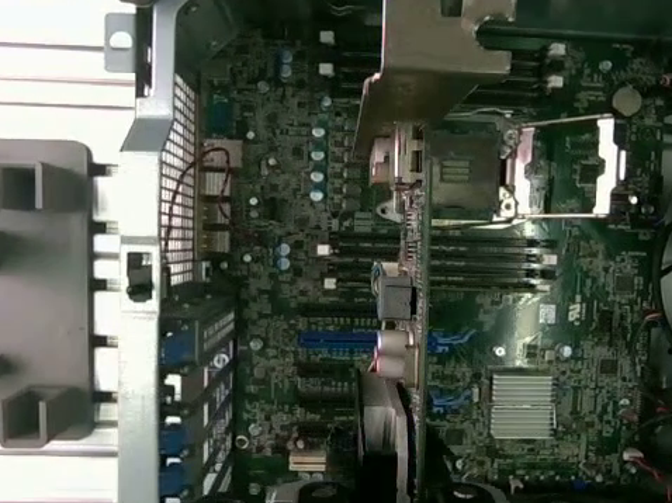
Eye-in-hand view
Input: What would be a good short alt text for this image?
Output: The inside of an open computer, seen from above.
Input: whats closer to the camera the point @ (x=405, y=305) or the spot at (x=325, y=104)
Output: point @ (x=405, y=305)
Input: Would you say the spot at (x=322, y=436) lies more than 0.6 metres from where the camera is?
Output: No
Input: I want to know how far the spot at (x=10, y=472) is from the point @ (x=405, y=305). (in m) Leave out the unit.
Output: 0.386
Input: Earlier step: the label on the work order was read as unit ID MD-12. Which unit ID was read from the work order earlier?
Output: MD-12
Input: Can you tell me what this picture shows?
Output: It looks down into an open computer case, with a green circuit board full of slots and sockets, a second board standing upright across the middle, and a metal frame on the left.
